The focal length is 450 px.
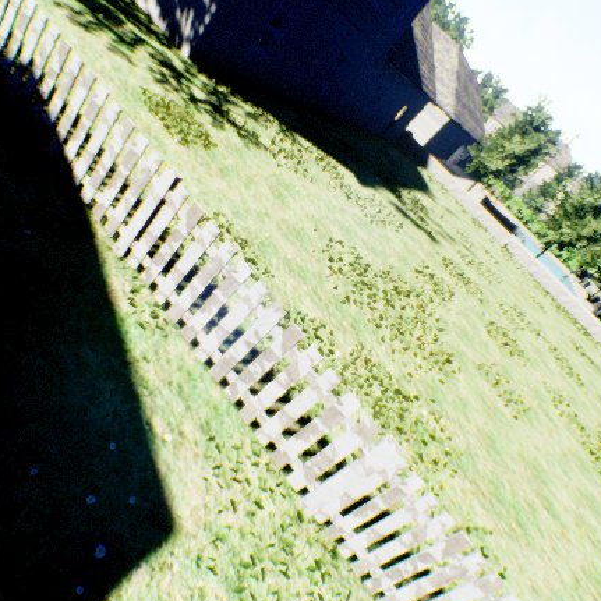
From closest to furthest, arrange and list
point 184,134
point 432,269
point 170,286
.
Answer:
point 170,286 → point 184,134 → point 432,269

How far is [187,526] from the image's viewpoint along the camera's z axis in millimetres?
3869

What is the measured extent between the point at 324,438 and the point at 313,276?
340 cm

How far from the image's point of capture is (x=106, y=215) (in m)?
5.63

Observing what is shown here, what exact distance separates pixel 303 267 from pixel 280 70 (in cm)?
1013

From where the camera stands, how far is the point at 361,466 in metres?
4.32

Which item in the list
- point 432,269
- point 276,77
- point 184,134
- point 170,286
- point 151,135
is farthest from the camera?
point 276,77

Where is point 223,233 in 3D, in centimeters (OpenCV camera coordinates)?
(-123, -110, 707)

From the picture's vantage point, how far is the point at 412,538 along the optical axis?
4.23 m

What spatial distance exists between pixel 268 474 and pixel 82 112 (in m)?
6.01

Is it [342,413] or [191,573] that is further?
[342,413]

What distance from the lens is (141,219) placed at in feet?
16.6

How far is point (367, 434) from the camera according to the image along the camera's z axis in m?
4.23

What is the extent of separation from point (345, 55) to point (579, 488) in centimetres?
1599

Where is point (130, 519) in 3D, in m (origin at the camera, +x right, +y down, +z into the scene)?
(-1.31, 1.66, 3.61)

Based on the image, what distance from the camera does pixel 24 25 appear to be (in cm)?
536

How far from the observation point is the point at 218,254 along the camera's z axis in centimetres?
463

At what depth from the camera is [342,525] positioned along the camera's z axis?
180 inches

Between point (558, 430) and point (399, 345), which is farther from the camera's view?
point (558, 430)

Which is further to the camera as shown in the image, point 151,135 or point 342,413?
point 151,135

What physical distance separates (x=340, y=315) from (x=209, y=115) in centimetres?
592

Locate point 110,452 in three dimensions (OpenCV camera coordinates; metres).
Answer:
(-1.57, 1.23, 3.82)

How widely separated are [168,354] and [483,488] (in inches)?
218
